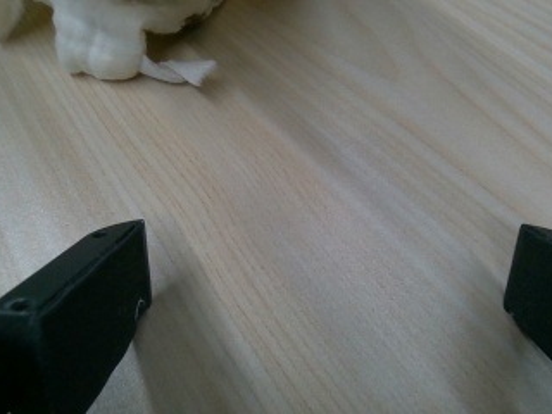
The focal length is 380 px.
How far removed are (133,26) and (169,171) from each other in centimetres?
5.4

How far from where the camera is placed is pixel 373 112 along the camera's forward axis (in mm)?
126

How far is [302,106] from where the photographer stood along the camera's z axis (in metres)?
0.128

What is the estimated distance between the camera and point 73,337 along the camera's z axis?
57mm

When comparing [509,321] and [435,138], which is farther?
[435,138]

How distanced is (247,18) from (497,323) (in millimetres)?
138

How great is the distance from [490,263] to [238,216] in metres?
0.072

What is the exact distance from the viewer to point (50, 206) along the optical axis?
0.376 feet

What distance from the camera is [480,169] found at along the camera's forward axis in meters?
0.114

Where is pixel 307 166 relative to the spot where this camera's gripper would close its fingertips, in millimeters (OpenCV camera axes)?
(-3, -19, 5)

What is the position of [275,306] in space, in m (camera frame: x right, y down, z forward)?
(0.000, 0.026, 0.098)

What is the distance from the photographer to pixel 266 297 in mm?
99

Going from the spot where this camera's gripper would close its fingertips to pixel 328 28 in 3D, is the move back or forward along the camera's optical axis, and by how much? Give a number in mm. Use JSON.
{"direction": "forward", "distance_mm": 34}

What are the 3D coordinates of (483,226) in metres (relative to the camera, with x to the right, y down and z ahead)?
(0.060, 0.006, 0.105)

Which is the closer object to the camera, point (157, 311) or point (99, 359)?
point (99, 359)

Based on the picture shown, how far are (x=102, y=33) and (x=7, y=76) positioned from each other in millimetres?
42

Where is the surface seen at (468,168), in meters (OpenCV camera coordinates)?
(0.060, -0.012, 0.115)

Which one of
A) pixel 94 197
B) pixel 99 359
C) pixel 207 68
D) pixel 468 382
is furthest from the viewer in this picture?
pixel 207 68

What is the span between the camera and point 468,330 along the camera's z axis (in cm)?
9.3

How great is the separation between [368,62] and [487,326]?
0.316ft

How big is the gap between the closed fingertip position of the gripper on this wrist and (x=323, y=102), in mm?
46

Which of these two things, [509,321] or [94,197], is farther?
[94,197]

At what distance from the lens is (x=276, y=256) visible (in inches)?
4.10

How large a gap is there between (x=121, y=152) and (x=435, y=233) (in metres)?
0.100

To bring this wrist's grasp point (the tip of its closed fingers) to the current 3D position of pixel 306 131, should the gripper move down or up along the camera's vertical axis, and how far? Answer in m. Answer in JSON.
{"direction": "up", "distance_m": 0.031}

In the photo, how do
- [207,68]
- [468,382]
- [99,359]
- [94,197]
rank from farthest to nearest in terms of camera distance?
1. [207,68]
2. [94,197]
3. [468,382]
4. [99,359]

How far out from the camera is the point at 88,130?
12.7cm
